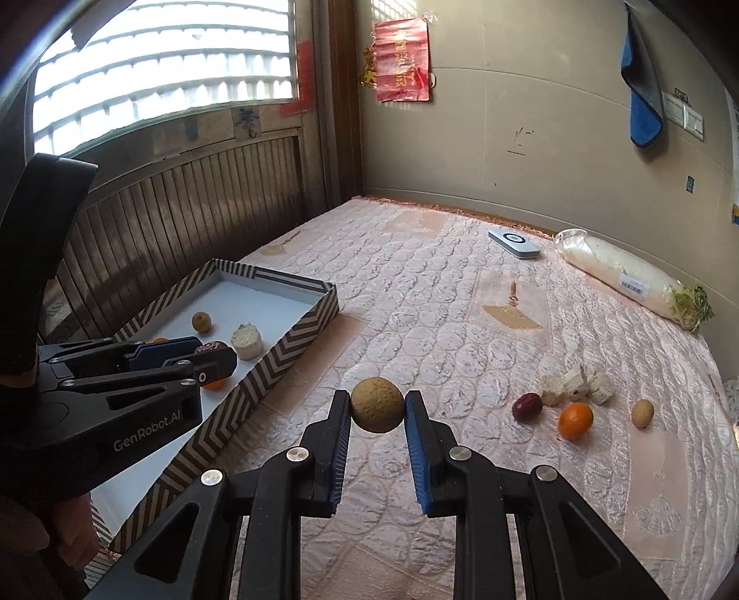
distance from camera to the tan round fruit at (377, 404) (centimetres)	11
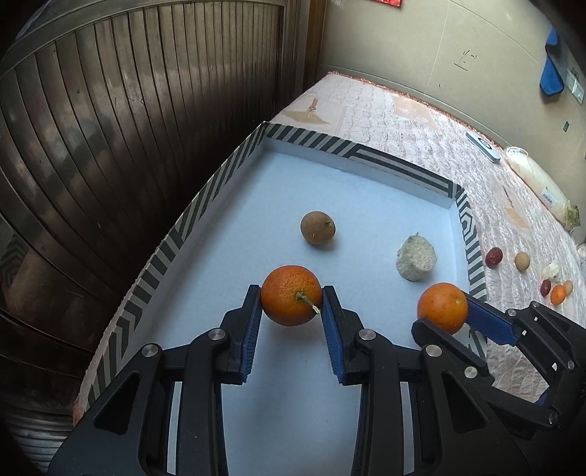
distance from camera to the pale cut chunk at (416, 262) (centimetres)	15
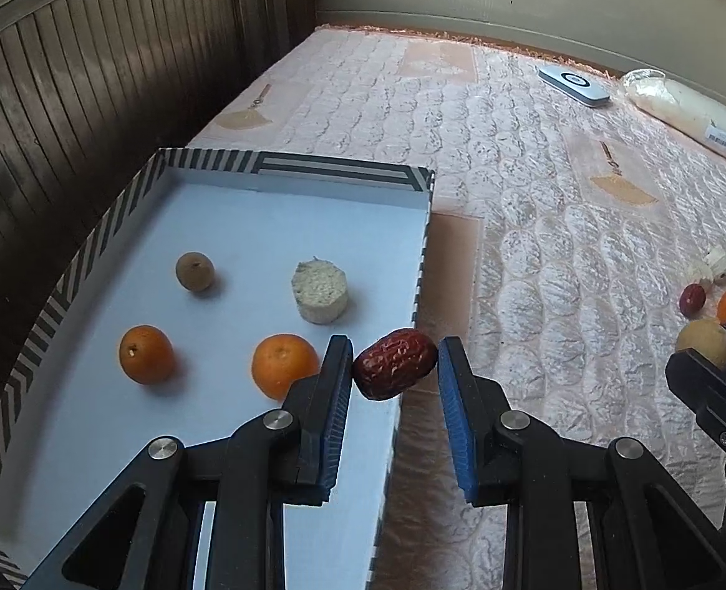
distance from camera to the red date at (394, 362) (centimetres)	12
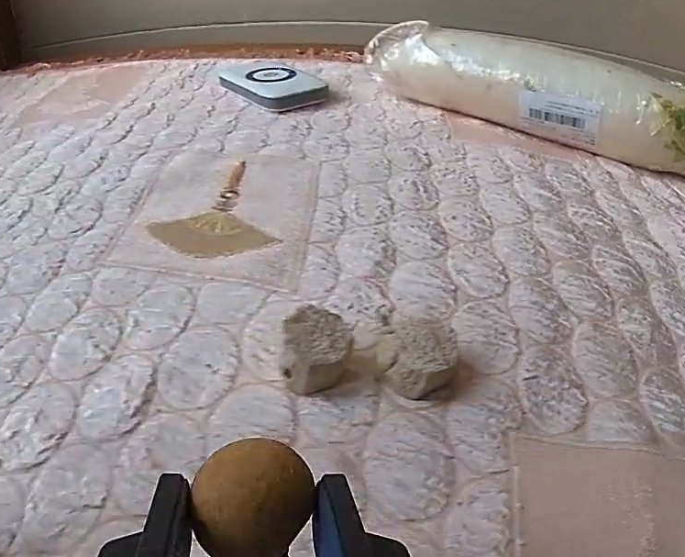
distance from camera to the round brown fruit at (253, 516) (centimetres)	10
